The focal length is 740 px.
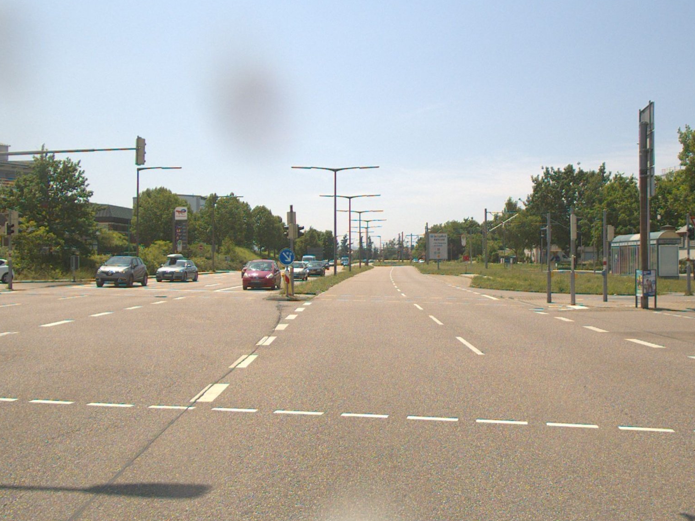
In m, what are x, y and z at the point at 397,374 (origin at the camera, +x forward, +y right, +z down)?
(10.16, 0.69, 1.49)

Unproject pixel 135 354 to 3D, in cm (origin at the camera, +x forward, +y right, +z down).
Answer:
(1229, -346, 146)

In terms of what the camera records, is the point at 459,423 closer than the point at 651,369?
Yes

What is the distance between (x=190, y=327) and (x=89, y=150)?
18.8 metres

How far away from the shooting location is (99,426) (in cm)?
708

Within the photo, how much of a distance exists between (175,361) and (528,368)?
209 inches

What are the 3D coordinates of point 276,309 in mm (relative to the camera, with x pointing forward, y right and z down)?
(23269, -2207, 1464)

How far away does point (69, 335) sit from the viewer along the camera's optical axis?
15.1m

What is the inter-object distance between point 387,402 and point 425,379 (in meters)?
1.70

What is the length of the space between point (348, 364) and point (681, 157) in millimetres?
57386

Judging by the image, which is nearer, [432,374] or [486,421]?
[486,421]

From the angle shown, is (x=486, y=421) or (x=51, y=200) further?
(x=51, y=200)

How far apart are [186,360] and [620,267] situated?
4552cm

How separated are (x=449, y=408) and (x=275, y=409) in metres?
1.82

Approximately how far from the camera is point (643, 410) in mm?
7682

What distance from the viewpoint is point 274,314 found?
2128 centimetres

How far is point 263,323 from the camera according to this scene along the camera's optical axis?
60.2 feet

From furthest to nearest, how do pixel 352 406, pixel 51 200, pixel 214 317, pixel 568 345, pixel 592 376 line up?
1. pixel 51 200
2. pixel 214 317
3. pixel 568 345
4. pixel 592 376
5. pixel 352 406

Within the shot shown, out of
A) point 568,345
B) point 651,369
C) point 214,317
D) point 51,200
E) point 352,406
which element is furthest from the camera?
point 51,200

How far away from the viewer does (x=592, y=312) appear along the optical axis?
2316 centimetres

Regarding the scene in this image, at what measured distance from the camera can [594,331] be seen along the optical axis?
1680 centimetres

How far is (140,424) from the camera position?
7059 mm

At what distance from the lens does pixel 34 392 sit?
8.74 m
